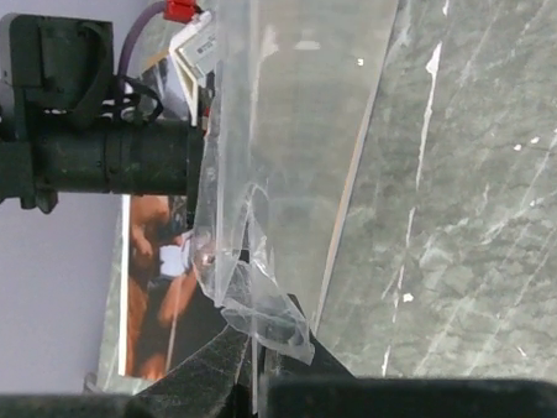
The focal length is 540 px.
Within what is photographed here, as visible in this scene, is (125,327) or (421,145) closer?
(421,145)

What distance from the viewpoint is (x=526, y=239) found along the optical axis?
307 millimetres

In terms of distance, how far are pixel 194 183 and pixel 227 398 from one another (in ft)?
1.042

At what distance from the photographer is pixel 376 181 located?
15.82 inches

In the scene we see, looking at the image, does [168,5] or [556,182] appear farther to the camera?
[168,5]

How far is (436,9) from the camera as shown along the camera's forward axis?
14.84 inches

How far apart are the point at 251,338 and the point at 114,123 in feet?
1.013

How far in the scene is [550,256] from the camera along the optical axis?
0.969ft

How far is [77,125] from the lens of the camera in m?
0.369

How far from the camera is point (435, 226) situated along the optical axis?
1.169 ft

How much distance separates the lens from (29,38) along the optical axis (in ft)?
1.122

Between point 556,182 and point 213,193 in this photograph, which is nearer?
point 556,182

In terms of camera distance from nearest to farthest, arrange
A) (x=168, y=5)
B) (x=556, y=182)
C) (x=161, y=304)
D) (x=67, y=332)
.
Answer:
(x=556, y=182) → (x=168, y=5) → (x=161, y=304) → (x=67, y=332)

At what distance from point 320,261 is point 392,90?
14.6cm

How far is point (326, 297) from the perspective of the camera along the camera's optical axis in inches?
16.88

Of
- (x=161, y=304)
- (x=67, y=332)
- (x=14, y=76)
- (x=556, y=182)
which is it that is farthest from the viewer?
(x=67, y=332)

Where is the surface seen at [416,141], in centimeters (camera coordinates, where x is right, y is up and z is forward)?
(9.7, 4.7, 37.7)

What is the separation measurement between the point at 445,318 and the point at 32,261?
57.5 cm

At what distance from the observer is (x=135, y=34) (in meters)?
0.392

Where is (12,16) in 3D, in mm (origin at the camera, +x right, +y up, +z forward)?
(-163, 118, 339)

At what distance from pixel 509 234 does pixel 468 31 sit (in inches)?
5.45

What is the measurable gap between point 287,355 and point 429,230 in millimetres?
285

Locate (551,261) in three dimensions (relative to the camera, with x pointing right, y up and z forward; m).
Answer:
(0.153, -0.029, 0.294)
